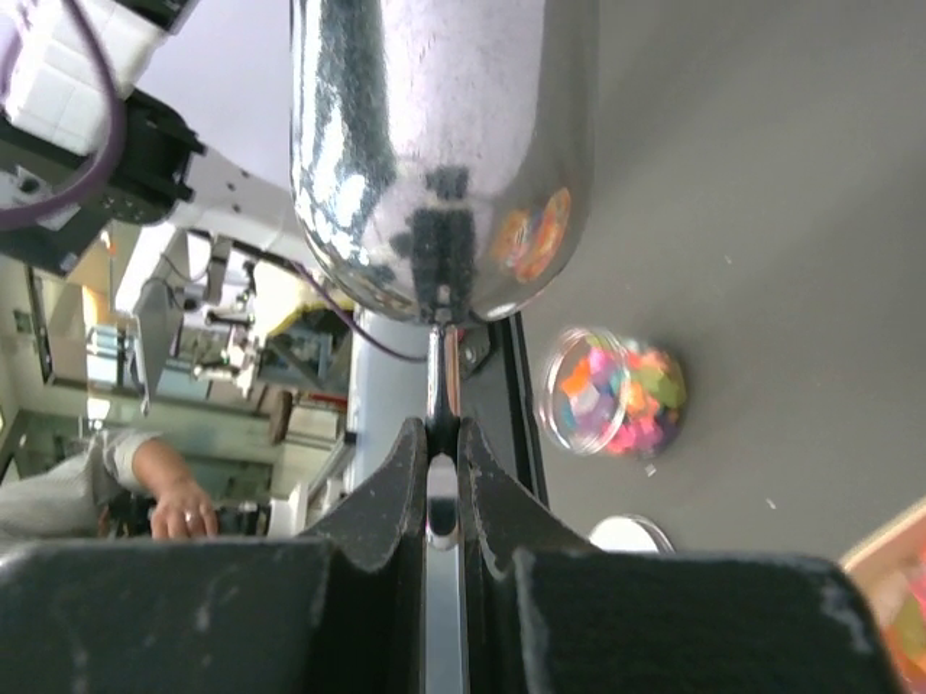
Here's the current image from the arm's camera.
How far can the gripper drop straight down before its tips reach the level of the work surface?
The tips are 21.2 cm up.
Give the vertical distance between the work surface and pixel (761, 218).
Its height is 0.0 cm.
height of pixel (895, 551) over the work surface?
It's 3.3 cm up.
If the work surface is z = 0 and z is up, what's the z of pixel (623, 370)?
Its height is 4.2 cm.
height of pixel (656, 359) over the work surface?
It's 1.9 cm up.
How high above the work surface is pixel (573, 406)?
It's 4.4 cm up.
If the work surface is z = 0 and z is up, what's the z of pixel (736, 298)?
Its height is 0.0 cm.
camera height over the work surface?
It's 27.0 cm up.
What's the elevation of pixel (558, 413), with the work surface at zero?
Its height is 4.8 cm.
